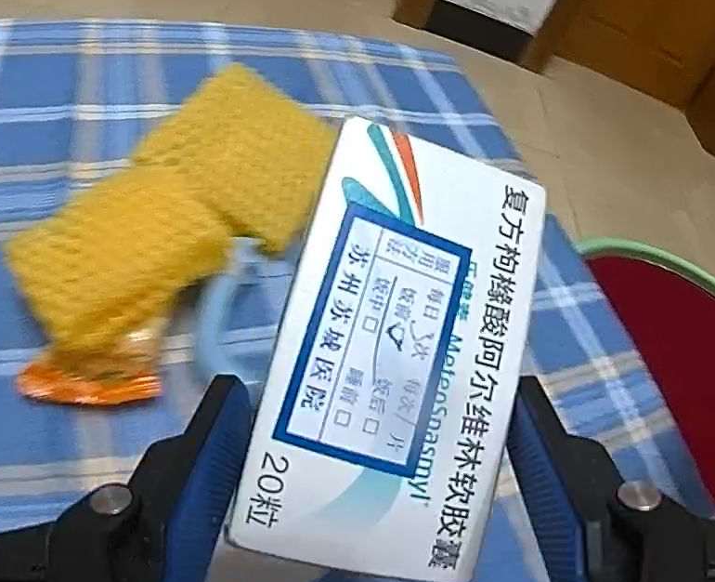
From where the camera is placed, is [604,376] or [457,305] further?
[604,376]

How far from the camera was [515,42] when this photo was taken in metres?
1.70

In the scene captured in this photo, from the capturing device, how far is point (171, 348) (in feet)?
0.71

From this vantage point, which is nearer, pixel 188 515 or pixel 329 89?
pixel 188 515

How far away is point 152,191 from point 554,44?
184.2cm

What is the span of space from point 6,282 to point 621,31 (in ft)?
7.25

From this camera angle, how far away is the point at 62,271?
0.18m

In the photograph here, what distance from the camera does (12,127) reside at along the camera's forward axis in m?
0.26

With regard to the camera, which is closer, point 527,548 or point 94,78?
point 527,548

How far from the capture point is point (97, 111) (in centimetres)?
28.2

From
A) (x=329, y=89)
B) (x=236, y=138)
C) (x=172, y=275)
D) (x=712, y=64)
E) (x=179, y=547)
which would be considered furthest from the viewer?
(x=712, y=64)

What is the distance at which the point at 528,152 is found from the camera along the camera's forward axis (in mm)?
1441

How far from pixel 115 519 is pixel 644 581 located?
7.3 centimetres

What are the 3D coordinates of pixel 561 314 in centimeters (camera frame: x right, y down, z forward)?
(10.8, 1.4, 29.1)

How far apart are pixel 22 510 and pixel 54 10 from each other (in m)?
1.52

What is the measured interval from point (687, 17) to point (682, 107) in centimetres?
43.8

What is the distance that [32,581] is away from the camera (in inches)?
2.56

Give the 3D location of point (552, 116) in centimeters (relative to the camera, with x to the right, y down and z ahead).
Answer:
(59.8, -52.7, 161.7)

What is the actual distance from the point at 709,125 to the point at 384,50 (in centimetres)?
213.1

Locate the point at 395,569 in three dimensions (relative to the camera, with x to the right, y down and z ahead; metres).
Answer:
(0.007, 0.053, 0.099)

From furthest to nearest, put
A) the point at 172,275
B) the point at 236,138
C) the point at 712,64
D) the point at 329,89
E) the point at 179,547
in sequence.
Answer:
1. the point at 712,64
2. the point at 329,89
3. the point at 236,138
4. the point at 172,275
5. the point at 179,547

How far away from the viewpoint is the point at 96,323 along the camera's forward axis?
18.0 cm

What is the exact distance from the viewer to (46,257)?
0.597ft
